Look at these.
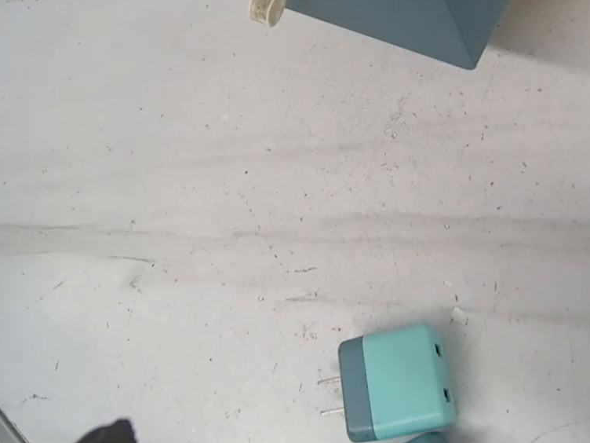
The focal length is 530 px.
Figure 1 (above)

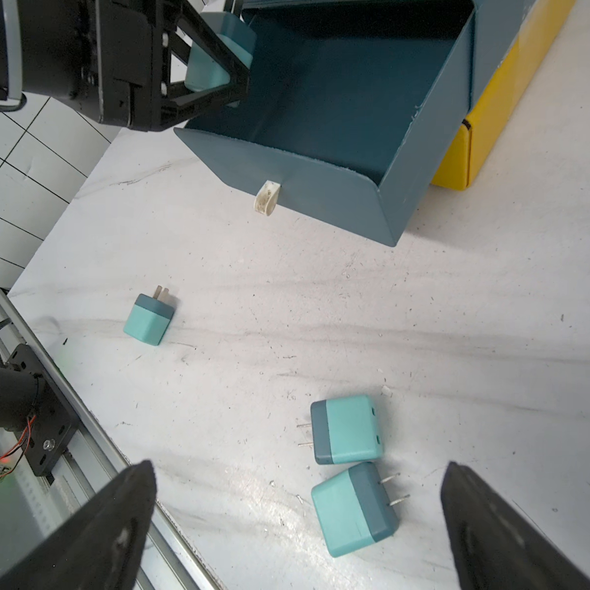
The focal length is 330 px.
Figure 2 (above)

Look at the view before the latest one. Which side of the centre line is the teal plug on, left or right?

Right

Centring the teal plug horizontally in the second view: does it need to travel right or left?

Right

